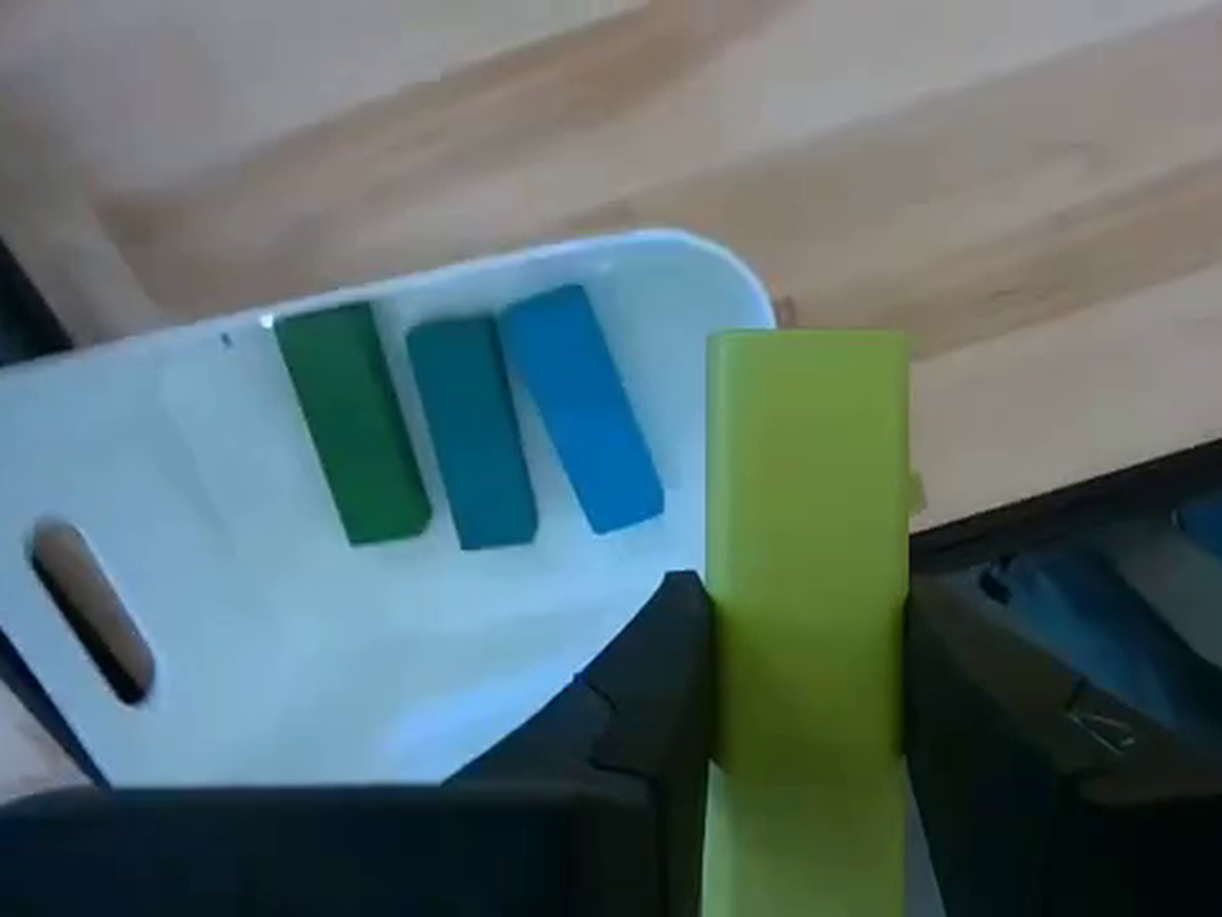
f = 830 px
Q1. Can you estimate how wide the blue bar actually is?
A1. 26 millimetres

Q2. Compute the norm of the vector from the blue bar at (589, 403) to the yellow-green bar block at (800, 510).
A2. 163 millimetres

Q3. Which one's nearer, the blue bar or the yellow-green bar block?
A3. the yellow-green bar block

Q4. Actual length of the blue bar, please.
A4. 76 millimetres

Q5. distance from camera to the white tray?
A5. 258 millimetres

